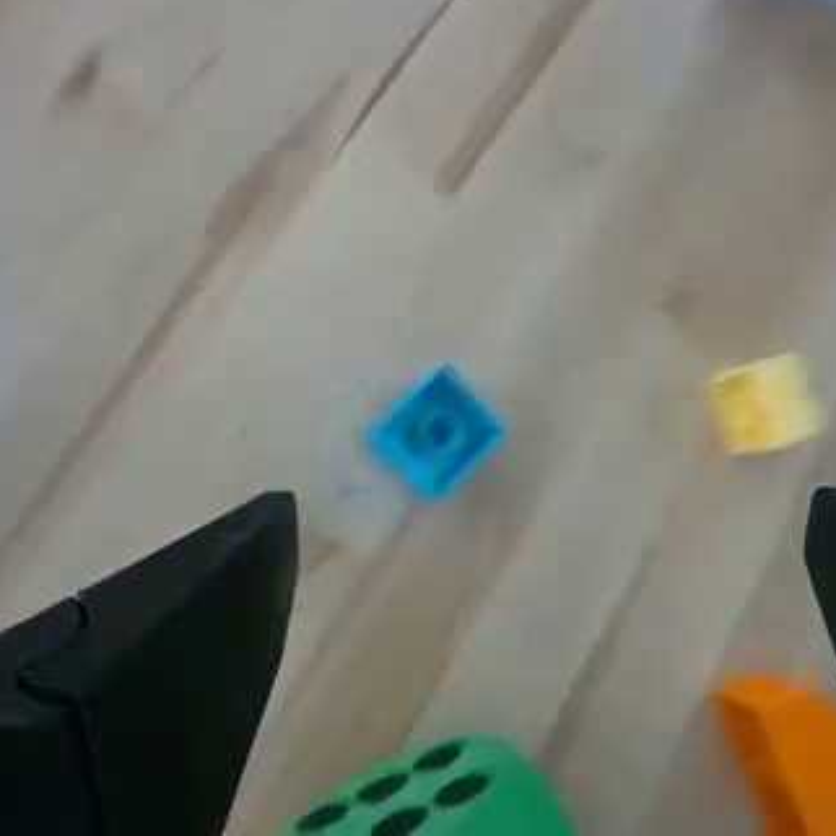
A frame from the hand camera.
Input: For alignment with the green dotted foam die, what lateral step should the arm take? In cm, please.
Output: Estimate: 1.6 cm left.
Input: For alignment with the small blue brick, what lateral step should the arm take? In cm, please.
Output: Estimate: 2.6 cm left.
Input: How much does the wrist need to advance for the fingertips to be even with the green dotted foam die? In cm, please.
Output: Estimated 7.9 cm.
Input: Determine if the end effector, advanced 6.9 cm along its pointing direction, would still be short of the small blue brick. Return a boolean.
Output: True
